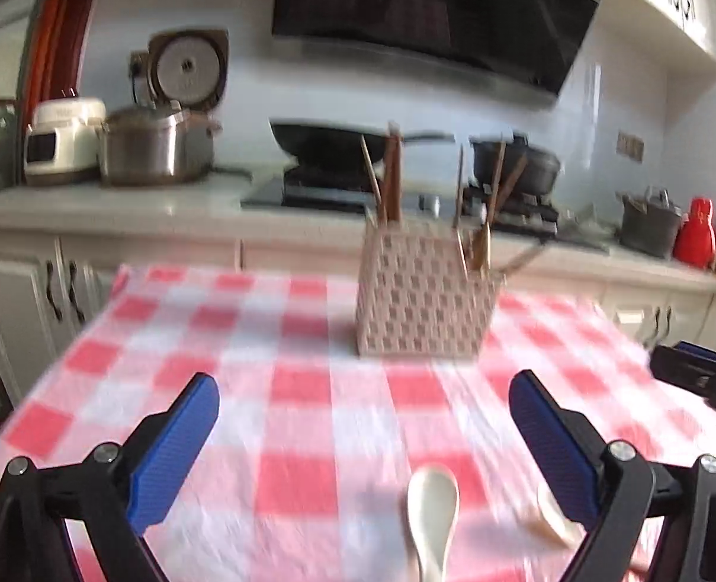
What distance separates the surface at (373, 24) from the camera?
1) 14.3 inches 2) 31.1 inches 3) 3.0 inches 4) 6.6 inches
2

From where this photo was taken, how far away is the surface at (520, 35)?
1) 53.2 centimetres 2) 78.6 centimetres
2

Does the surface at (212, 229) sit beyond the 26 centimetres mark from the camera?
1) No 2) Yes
2

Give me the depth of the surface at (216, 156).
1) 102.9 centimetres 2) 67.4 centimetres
1

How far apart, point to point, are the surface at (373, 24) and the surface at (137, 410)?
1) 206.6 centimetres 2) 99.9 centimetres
2

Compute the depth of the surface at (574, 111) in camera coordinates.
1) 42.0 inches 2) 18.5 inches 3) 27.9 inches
1

